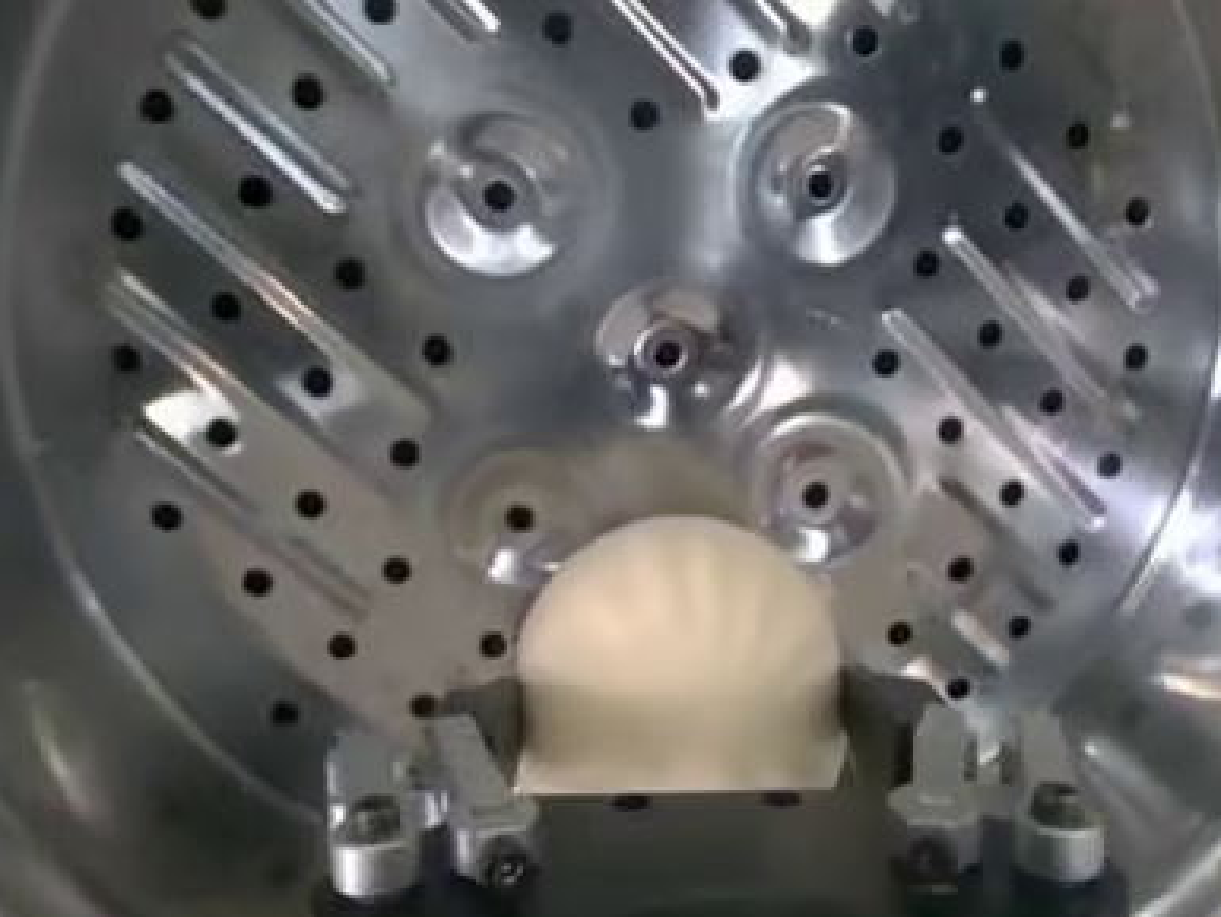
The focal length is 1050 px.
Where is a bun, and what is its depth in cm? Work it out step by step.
Pixel: (677, 652)
Endpoints: (518, 657), (839, 650)
Size in pixels = √((839 − 518)² + (657 − 650)²) = 321 px
Real size ≈ 7.3 cm
Distance = focal length × real size / size in pixels = 1050 × 7.3 / 321 = 23.9 cm
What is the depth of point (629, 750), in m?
0.233
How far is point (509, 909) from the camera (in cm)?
14.5
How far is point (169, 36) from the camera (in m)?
0.208
